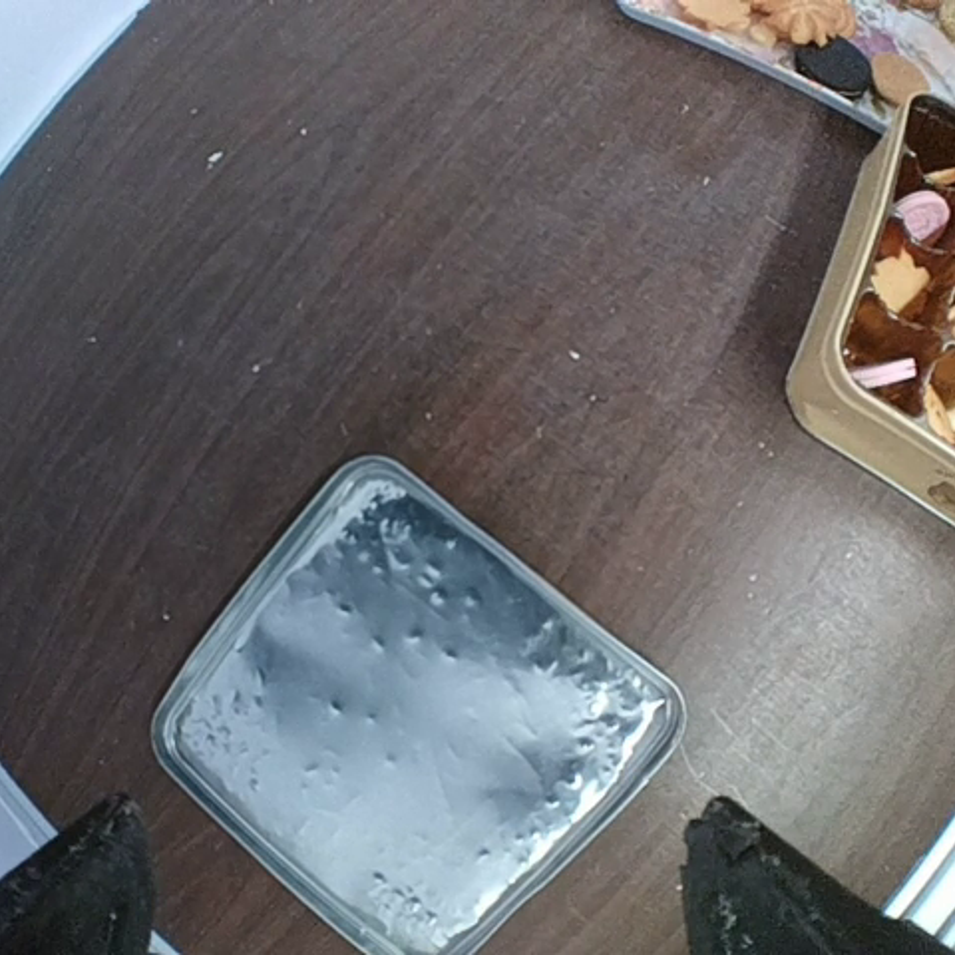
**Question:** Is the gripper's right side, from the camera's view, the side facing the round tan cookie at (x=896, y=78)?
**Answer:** Yes.

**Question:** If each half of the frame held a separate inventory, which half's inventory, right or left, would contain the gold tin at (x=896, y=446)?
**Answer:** Right.

